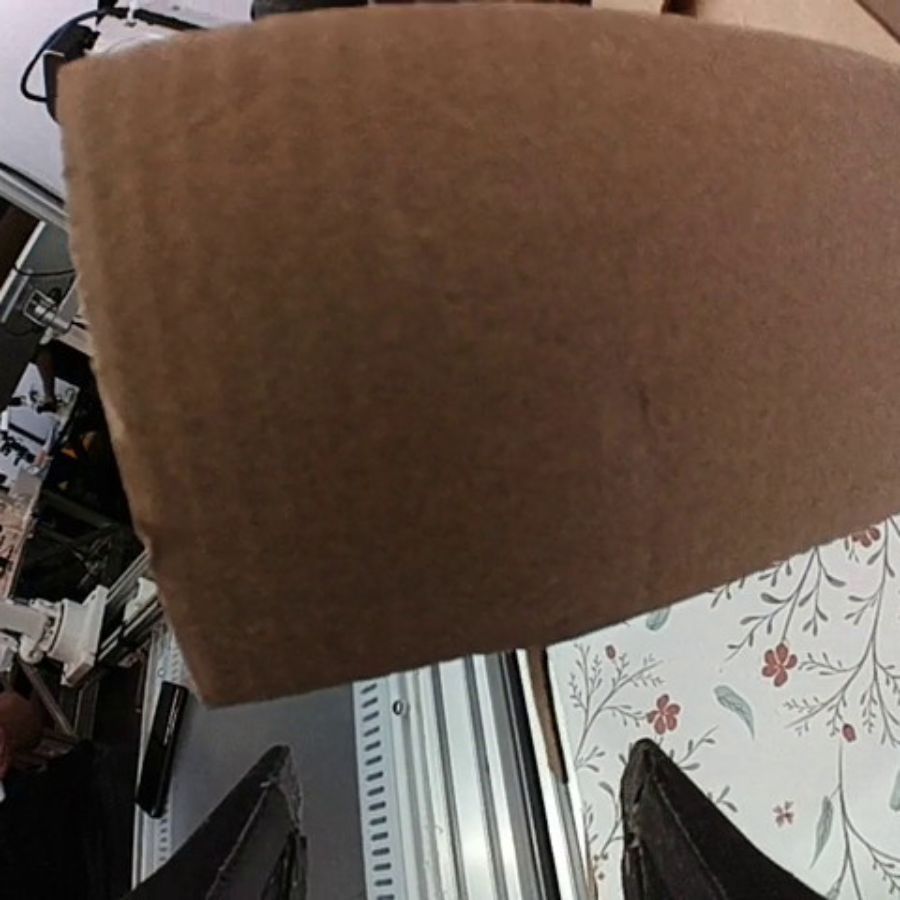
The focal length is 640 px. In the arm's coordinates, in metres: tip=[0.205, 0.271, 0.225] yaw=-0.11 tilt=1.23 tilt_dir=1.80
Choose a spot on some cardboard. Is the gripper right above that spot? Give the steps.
Cardboard: at (507, 347)
Spot straight below the gripper: (805, 792)
Gap right in the image ≈ 0.050 m (measured parallel to the ground, though from here the point appears left of the landing spot)
Gap up in the image ≈ 0.023 m
Image right, in the arm's axes = (cos(yaw), sin(yaw)) = (cos(-0.11), sin(-0.11)) = (0.994, -0.110)
Image up, in the arm's axes = (-sin(yaw), cos(yaw)) = (0.110, 0.994)
Move = gap right · image right + gap up · image up = 0.050 · (0.994, -0.110) + 0.023 · (0.110, 0.994) = (0.052, 0.017) m
Goal = tip + move = (0.205, 0.271) + (0.052, 0.017) = (0.257, 0.288) m
Distance to move = √(0.052² + 0.017²) = 0.055 m
Lined up (within 0.02 m)? 0.055 ≥ 0.02, so no
